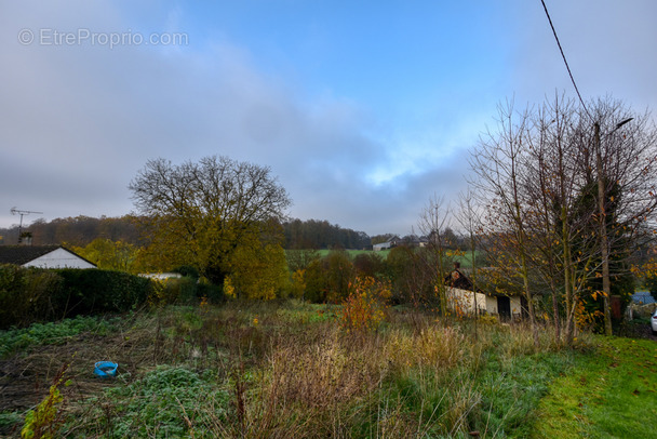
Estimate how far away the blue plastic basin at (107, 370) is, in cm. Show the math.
Opposite edges: (93, 369), (117, 369)
Real size ≈ 29.0 cm
Size in pixels = 117 - 93 = 24 px
Focal length ≈ 310 px
Depth = focal length * real size / size in pixels = 310 * 29.0 / 24 = 374.6 cm
